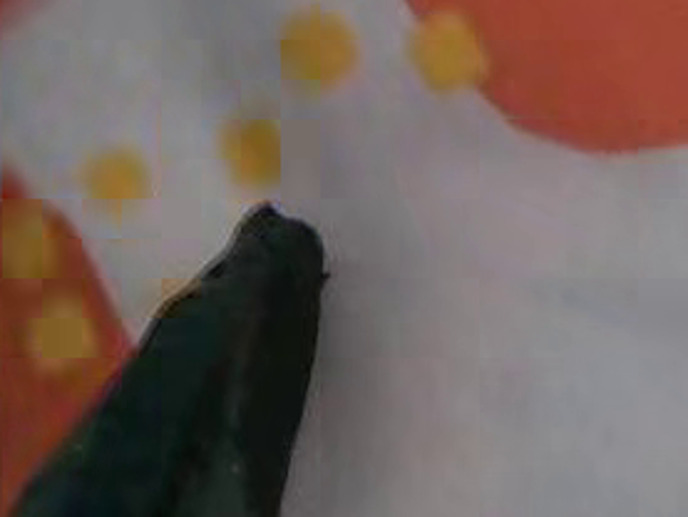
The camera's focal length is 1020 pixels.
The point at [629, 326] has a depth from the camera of 0.10 metres.
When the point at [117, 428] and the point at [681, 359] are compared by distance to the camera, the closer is the point at [117, 428].
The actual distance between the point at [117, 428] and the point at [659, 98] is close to 0.06 metres.
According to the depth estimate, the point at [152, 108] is 0.11 metres from the camera.
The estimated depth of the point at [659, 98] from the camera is 0.10 metres.
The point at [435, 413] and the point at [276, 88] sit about 0.04 metres from each other.
